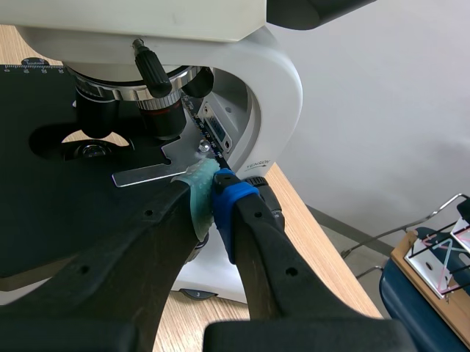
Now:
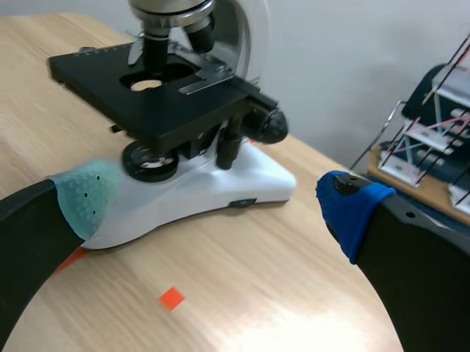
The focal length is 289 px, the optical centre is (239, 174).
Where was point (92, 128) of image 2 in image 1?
hidden
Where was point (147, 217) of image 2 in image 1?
hidden
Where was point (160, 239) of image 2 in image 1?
hidden
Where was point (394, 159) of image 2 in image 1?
[429, 255]
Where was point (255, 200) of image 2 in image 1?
[217, 295]
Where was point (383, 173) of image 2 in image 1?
[409, 265]
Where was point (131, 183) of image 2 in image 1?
hidden
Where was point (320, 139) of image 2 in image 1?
[356, 195]
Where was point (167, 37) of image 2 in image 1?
[109, 99]
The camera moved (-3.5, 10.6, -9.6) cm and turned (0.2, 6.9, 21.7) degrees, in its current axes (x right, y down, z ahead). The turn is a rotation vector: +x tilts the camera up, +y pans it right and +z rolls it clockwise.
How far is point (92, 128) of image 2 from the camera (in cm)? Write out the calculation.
Match in image 1: hidden, so can't triangulate
Depth by eye ≈ 46.9 cm
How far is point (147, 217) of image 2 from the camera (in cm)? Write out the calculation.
Match in image 1: hidden, so can't triangulate
Depth by eye ≈ 32.2 cm
